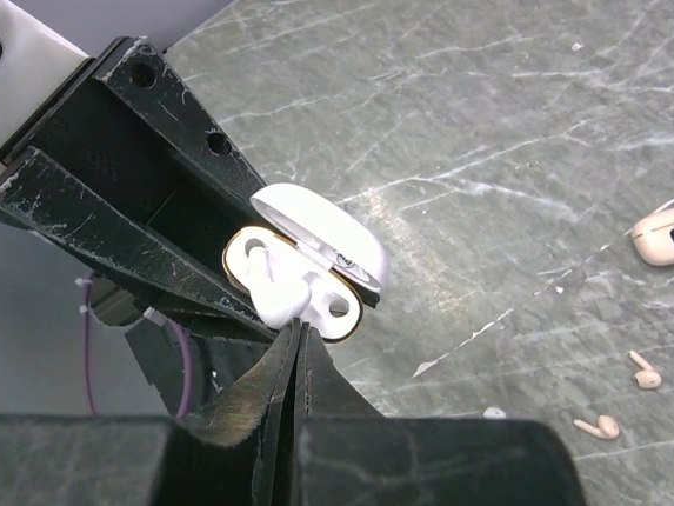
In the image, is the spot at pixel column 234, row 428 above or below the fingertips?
below
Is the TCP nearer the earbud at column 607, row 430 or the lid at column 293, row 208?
lid
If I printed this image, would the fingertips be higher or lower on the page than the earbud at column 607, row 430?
higher
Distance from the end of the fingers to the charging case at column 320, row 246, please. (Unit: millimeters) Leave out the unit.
31
